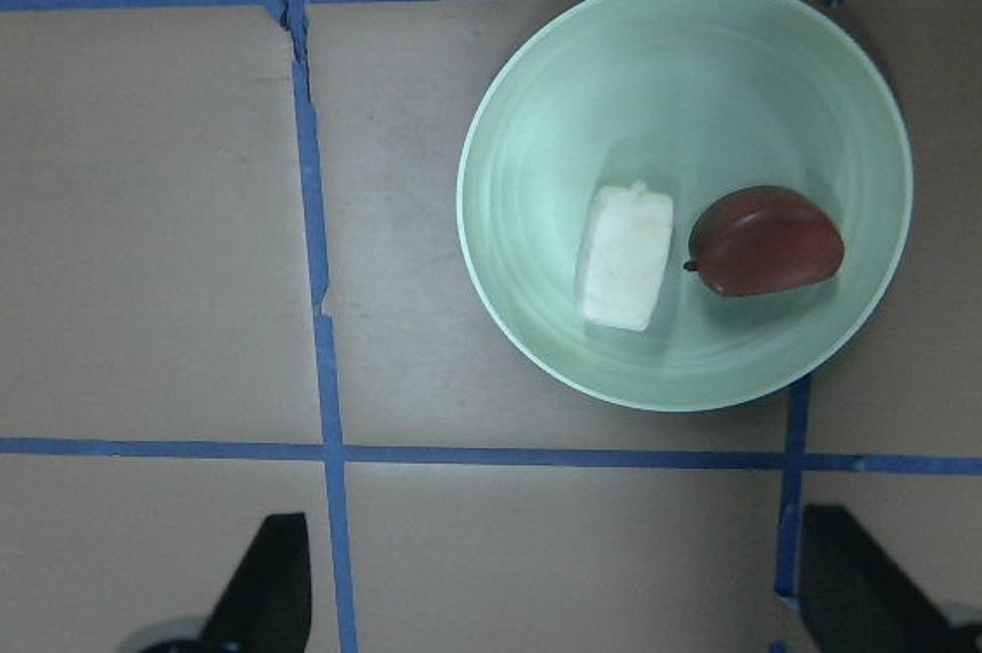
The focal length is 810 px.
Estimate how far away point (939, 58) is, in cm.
36.0
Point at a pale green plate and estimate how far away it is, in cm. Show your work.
Pixel: (703, 85)
Endpoints: (457, 192), (911, 192)
Size in pixels = 911 - 457 = 454 px
Physical size ≈ 19.8 cm
Depth = focal length * physical size / size in pixels = 810 * 19.8 / 454 = 35.3 cm
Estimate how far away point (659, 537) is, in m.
0.436
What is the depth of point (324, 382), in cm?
42.5
